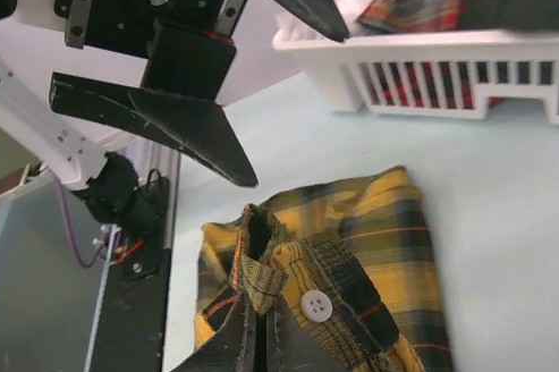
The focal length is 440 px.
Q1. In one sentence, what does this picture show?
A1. A robot gripper is pinching part of a yellow and dark plaid garment on a pale tabletop, with another black gripper nearby and a white plastic basket holding cloth behind.

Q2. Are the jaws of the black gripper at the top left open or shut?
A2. Open

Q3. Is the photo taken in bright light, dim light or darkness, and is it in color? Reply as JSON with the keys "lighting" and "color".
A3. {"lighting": "bright", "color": true}

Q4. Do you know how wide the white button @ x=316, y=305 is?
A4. 12 mm

